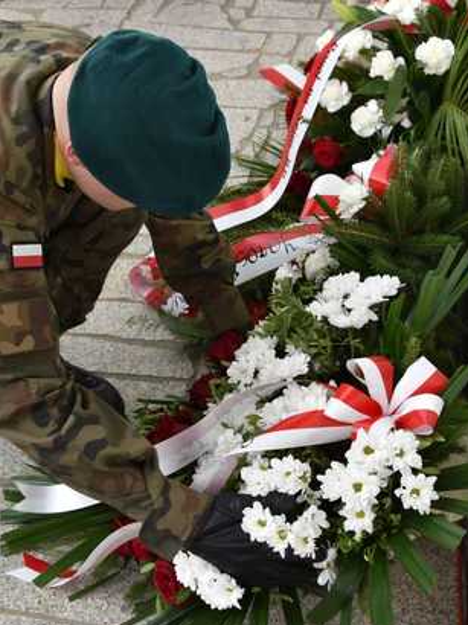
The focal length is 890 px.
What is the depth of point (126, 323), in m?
2.824
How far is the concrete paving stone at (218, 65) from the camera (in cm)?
403.1
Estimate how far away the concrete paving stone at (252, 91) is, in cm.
379.0
